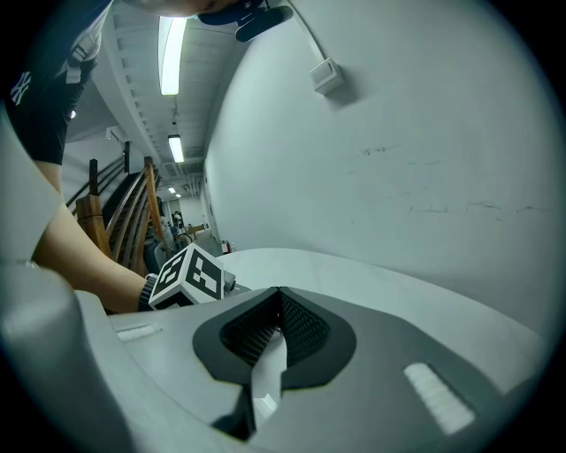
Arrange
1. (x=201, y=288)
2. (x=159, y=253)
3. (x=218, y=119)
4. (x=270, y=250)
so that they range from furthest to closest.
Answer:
(x=159, y=253), (x=218, y=119), (x=270, y=250), (x=201, y=288)

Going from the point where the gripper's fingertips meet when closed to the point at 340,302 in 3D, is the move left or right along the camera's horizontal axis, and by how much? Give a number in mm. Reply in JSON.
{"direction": "right", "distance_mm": 44}

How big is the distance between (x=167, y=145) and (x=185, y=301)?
357.6 centimetres

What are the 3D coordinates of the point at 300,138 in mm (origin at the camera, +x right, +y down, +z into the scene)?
(69, -312, 439)

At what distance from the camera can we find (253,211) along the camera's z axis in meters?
0.945

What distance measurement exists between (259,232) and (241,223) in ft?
1.282

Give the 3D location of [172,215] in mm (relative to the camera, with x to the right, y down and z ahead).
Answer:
(-3398, -257, 3525)

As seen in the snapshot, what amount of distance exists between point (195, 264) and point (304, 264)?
35.6cm

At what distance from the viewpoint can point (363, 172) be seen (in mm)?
304

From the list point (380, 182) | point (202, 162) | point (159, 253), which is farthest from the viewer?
point (202, 162)

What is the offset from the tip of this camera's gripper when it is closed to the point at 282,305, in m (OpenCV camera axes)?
(0.008, 0.008, -0.015)

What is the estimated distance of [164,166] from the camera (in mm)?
2739

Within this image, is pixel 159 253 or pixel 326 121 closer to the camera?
pixel 326 121

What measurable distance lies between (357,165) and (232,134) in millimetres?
1108

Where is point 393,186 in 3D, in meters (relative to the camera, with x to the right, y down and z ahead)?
(0.260, -0.087, 0.253)

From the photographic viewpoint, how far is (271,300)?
87mm

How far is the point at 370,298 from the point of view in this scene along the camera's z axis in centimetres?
23.1

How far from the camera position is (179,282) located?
0.348 ft

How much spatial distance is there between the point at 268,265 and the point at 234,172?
0.951 m

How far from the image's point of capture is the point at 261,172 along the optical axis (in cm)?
72.0

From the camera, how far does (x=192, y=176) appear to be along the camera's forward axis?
11.555 ft

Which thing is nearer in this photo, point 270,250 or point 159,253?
point 270,250

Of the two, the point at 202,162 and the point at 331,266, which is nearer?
the point at 331,266

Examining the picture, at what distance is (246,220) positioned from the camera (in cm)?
110.7

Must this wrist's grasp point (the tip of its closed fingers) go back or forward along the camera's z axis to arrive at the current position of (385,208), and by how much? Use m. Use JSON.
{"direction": "forward", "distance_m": 0.174}

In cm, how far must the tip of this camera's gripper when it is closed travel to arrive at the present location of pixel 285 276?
29.8

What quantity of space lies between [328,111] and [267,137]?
0.359m
